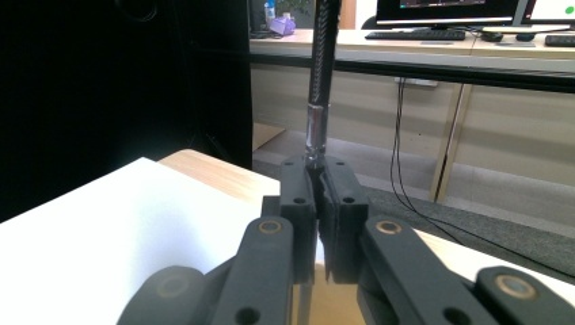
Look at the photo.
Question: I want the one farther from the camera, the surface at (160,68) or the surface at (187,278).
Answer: the surface at (160,68)

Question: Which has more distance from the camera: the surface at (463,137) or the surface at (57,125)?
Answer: the surface at (463,137)

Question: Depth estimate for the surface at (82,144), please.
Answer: roughly 46.4 inches

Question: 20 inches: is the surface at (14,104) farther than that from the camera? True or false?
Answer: true

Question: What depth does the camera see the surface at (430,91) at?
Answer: roughly 48.9 inches

